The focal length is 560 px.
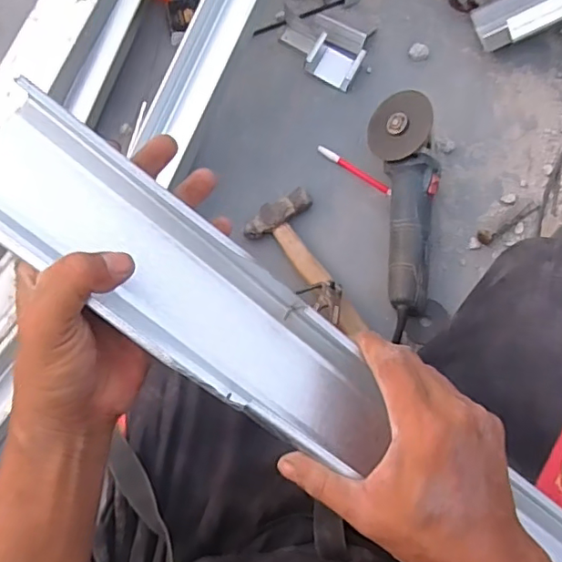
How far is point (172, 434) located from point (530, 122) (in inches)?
28.11

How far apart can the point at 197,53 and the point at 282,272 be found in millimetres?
327

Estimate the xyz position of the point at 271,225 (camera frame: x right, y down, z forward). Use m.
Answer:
(-0.013, -0.079, 0.801)

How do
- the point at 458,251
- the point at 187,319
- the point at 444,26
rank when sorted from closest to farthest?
the point at 187,319, the point at 458,251, the point at 444,26

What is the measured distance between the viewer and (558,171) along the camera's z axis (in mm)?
827

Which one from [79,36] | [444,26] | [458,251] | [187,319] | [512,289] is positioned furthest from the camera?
[444,26]

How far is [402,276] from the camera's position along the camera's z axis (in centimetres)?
74.9

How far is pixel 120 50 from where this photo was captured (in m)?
0.88

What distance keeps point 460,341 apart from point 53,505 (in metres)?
0.36

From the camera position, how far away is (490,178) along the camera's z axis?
2.755 feet

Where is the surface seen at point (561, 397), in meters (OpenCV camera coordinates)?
(0.226, 0.094, 0.442)

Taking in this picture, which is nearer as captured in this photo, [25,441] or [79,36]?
[25,441]

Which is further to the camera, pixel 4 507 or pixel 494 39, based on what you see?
pixel 494 39

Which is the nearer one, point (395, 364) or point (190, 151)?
point (395, 364)

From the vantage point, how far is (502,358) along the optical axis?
0.48 m

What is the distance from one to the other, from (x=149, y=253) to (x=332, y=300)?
412mm

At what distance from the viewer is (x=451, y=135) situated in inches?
34.48

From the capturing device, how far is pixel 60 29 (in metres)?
0.72

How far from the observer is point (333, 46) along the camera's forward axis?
88.5 centimetres

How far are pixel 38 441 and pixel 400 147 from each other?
0.62m

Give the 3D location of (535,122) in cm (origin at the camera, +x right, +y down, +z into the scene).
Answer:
(39.2, -24.4, 86.2)

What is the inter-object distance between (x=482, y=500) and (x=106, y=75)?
31.41 inches

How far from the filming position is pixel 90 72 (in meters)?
0.83
